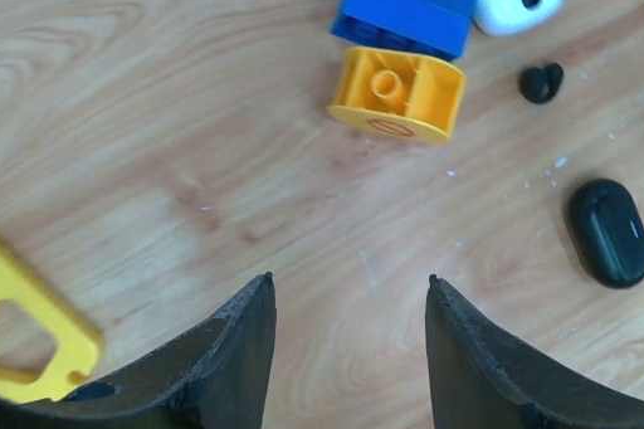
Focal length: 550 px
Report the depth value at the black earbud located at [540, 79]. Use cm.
about 30.5 cm
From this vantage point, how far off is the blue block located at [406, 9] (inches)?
about 10.4 in
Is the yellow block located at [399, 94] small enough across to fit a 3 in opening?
yes
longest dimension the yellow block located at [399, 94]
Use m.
about 0.060 m
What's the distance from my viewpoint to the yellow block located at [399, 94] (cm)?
about 25.6 cm
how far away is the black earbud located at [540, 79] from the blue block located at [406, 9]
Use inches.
about 3.6 in
